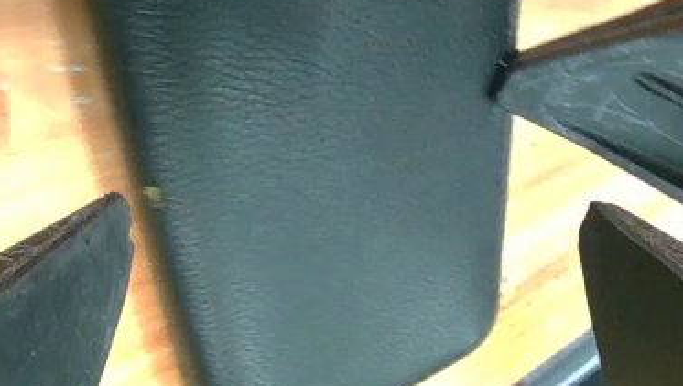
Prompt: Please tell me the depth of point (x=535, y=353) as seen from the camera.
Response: 0.415 m.

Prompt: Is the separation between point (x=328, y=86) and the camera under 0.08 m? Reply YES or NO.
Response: NO.

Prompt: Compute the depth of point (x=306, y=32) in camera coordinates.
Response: Approximately 0.174 m.

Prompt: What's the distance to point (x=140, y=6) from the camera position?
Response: Approximately 0.153 m.

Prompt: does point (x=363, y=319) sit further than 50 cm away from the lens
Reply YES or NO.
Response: NO.

